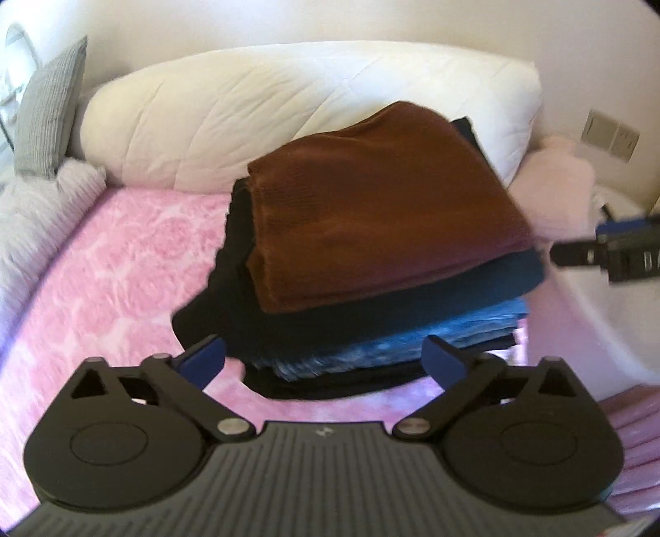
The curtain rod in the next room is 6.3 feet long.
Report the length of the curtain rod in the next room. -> 6.3 feet
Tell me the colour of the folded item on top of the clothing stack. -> The folded item on top of the stack is brown.
Order the spot at pixel 360,135 and the pink bed cover seen at 103,264 by distance to the camera: which is closest? -> the spot at pixel 360,135
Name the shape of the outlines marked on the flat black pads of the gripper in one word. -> Circular
At what distance from the camera does the spot at pixel 354,115 appear? In m, please. -> It's about 0.415 meters away.
What's the z-distance of the brown knit sweater seen at 371,215 from the camera? In m, please. -> The depth is 0.252 meters.
How far does the camera sit from the large white quilted pillow seen at 289,103? In m, please. -> 0.434 meters.
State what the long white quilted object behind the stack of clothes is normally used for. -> It is normally used as a pillow for resting or supporting the head or body in bed.
